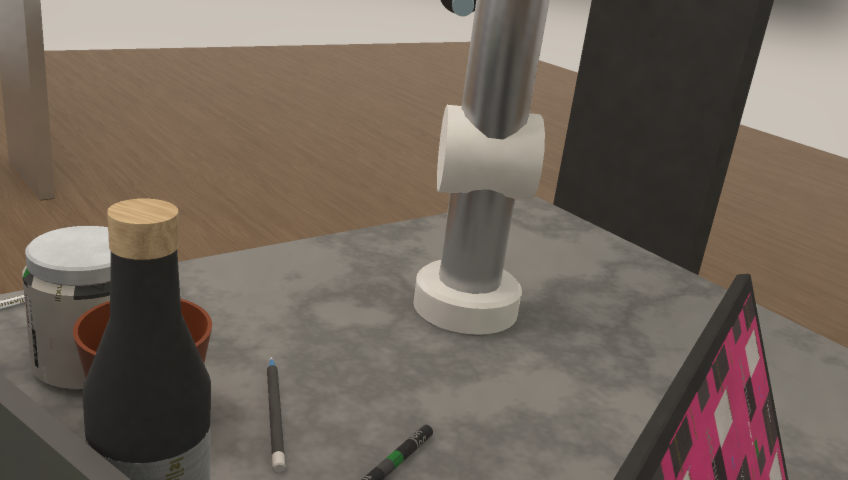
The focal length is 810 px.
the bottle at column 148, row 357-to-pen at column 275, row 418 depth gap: 23 cm
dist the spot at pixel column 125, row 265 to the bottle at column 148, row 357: 4 cm
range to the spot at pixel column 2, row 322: 69 cm
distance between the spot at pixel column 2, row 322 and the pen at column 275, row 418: 27 cm
